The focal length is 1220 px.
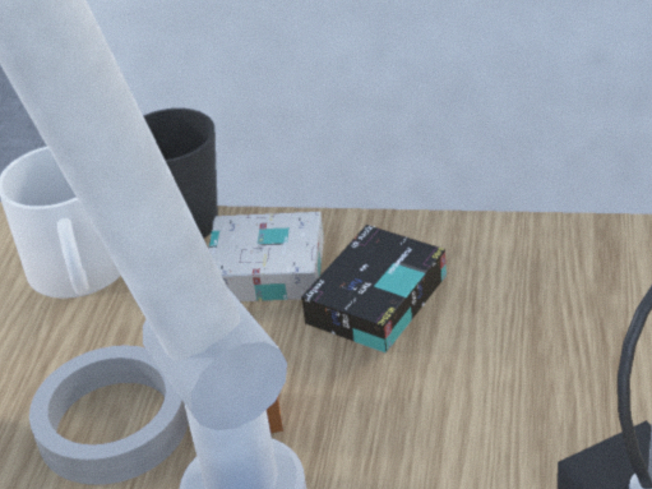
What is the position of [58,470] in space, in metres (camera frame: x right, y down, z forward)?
(-0.168, 0.142, 0.783)

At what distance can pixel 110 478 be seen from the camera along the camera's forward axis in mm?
774

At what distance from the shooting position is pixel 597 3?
3.751 feet

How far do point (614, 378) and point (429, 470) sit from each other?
5.59 inches

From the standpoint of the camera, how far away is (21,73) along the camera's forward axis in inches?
19.76

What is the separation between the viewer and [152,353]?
66.0 centimetres

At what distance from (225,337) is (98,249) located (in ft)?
0.995

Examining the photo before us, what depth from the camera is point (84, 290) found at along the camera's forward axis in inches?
34.51

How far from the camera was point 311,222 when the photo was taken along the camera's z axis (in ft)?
3.009

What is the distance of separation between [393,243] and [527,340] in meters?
0.122

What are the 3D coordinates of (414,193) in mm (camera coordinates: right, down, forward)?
(95, -55, 1324)

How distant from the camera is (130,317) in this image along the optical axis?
0.896m

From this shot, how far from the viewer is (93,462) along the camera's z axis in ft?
2.508
